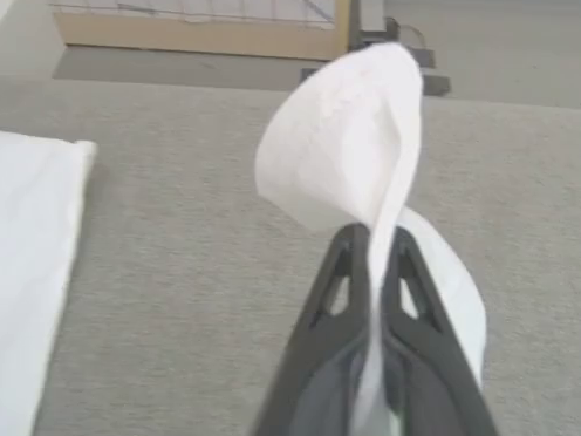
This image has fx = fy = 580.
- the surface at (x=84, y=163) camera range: 13 inches
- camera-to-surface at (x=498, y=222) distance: 13 inches
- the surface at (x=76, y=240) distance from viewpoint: 13 inches
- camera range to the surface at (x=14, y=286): 12 inches
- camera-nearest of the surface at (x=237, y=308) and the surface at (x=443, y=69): The surface at (x=237, y=308)
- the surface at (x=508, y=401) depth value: 11 inches
